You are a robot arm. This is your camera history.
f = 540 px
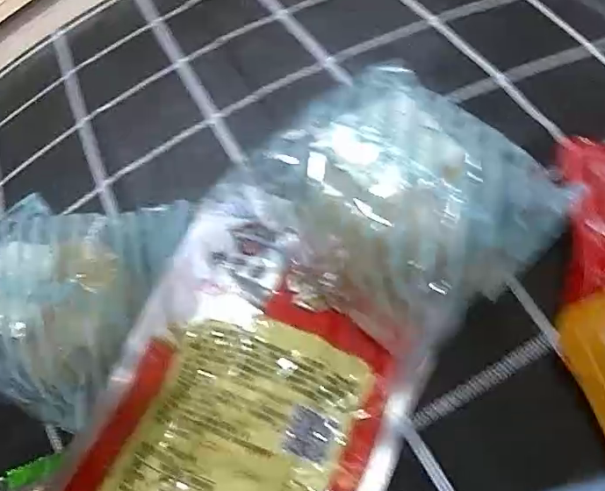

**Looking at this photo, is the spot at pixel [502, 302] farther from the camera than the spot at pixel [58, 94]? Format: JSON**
{"value": false}

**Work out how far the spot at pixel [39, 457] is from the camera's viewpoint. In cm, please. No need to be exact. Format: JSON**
{"value_cm": 15}

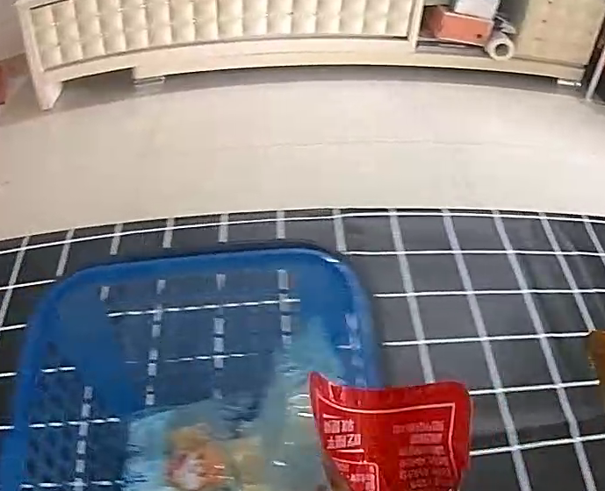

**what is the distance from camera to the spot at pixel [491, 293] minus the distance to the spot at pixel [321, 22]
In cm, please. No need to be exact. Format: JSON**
{"value_cm": -105}

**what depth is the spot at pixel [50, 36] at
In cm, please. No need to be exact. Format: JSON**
{"value_cm": 138}

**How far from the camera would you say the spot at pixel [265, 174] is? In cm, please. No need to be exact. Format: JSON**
{"value_cm": 125}

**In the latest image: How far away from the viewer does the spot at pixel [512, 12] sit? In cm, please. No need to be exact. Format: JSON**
{"value_cm": 148}

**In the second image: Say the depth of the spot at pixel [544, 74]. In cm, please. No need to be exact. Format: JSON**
{"value_cm": 161}

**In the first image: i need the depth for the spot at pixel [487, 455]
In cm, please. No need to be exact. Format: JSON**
{"value_cm": 13}

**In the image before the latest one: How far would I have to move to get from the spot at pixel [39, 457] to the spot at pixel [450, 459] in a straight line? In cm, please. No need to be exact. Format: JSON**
{"value_cm": 13}

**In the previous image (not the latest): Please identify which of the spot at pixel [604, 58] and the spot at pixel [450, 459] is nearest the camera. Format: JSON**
{"value": "spot at pixel [450, 459]"}

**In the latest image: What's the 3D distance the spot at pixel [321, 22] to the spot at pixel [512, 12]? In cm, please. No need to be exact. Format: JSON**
{"value_cm": 58}

